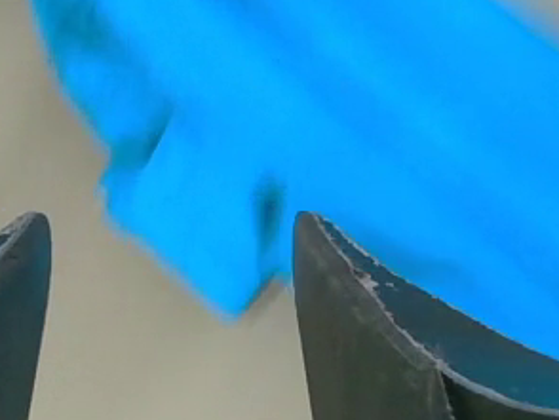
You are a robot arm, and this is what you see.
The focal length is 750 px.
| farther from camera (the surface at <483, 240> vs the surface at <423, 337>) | the surface at <483, 240> |
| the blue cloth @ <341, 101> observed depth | 12.2 in |
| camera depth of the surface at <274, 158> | 12.3 in |
